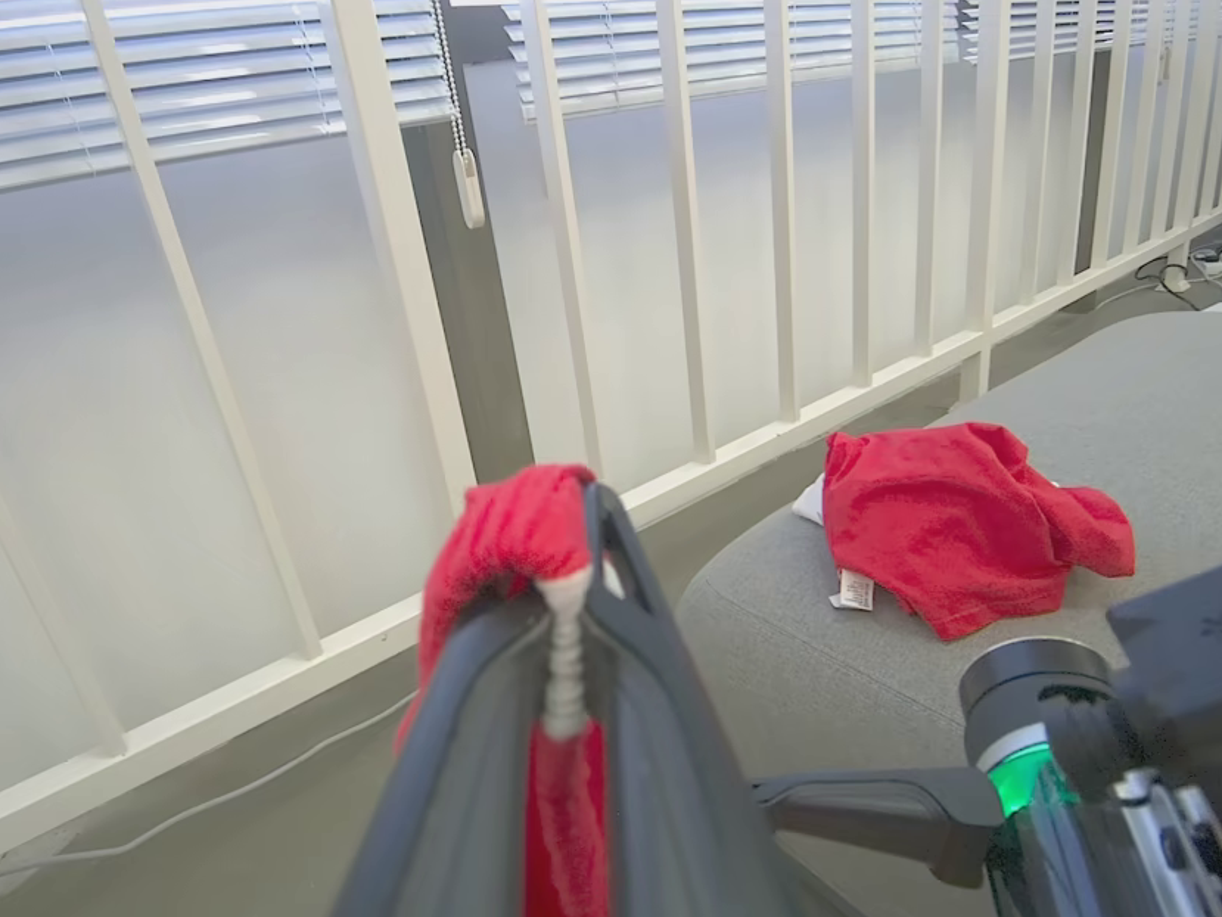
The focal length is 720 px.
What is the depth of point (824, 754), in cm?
54.5
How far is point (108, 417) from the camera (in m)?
0.806
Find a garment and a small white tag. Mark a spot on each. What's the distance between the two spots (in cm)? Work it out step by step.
Garment: at (955, 525), depth ≈ 52.1 cm
Small white tag: at (857, 588), depth ≈ 56.0 cm
Difference across the image ≈ 7.7 cm
Depth difference = 56.0 − 52.1 = 3.9 cm
Total distance = √(difference across the image² + depth difference²) = √(7.7² + 3.9²) = 8.6 cm
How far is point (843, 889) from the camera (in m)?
0.581
